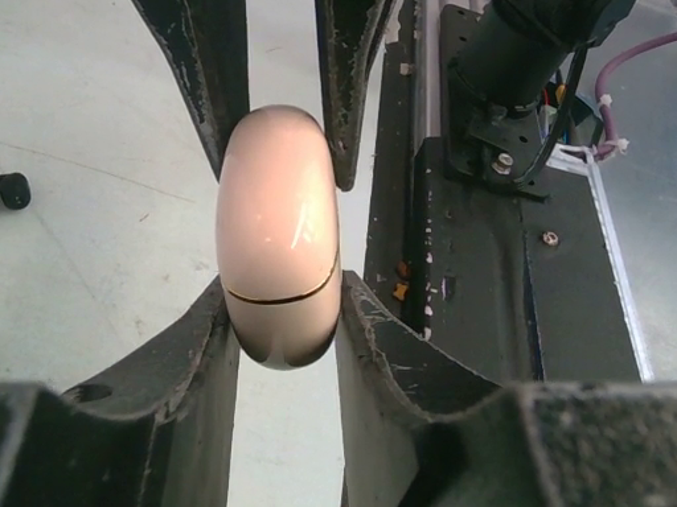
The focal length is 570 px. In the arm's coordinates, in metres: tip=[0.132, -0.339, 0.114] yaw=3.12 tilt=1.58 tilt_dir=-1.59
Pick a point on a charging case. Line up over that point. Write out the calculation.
Charging case: at (278, 235)
Spot straight below the gripper: (229, 422)
Offset right in the picture ≈ -0.013 m (as if seen from straight overhead; perspective puts the point's pixel right of the landing spot)
Offset up in the picture ≈ -0.021 m (as if seen from straight overhead; perspective puts the point's pixel above the landing spot)
Picture right, in the arm's axes = (cos(yaw), sin(yaw)) = (cos(3.12), sin(3.12)) = (-1.000, 0.022)
Picture up, in the arm's axes = (-sin(yaw), cos(yaw)) = (-0.022, -1.000)
Move = offset right · picture right + offset up · picture up = -0.013 · (-1.000, 0.022) + (-0.021) · (-0.022, -1.000) = (0.013, 0.021) m
Target = tip + move = (0.132, -0.339) + (0.013, 0.021) = (0.145, -0.318) m
Length of the move = √(0.013² + 0.021²) = 0.025 m
Lined up before the move (within 0.02 m)? 0.025 ≥ 0.02, so no
